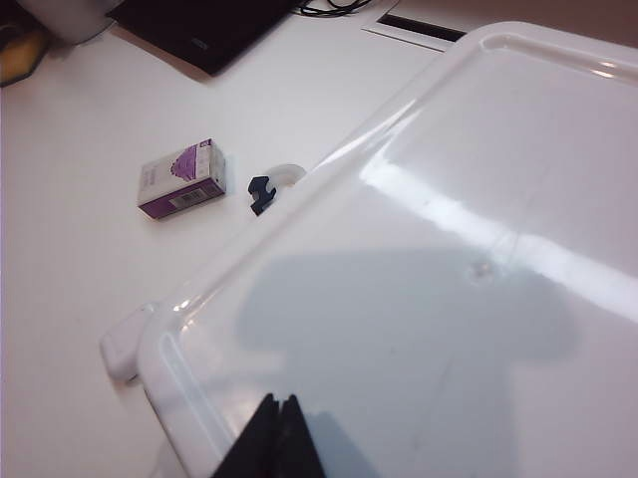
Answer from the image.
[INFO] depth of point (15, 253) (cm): 46.9
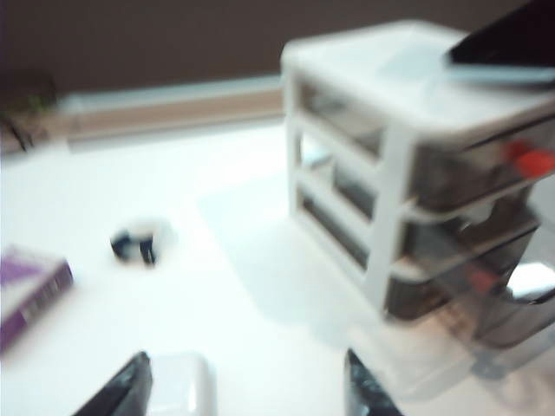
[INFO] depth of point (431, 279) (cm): 26.1
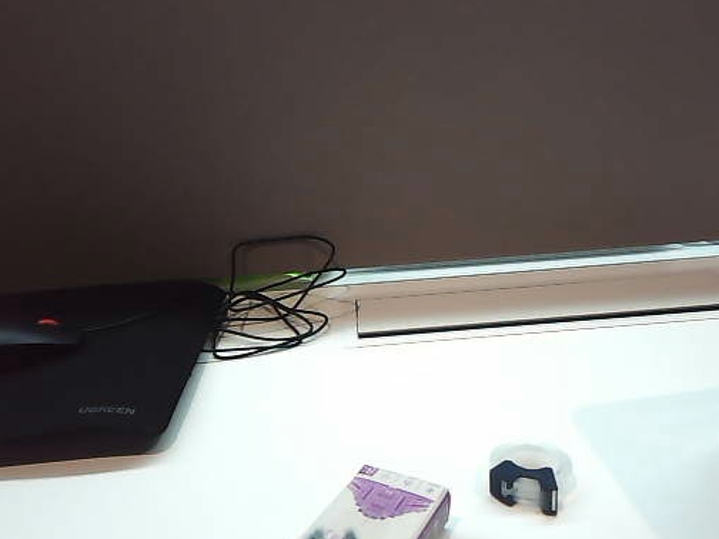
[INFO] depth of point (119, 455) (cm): 43.8
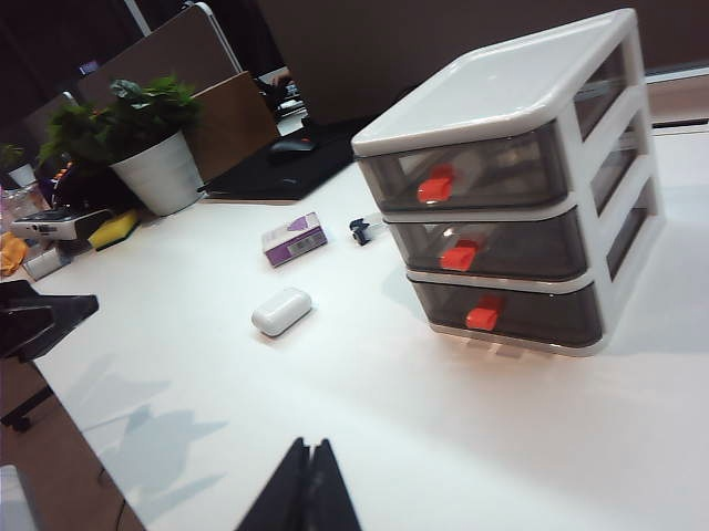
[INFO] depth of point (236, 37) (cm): 124.2
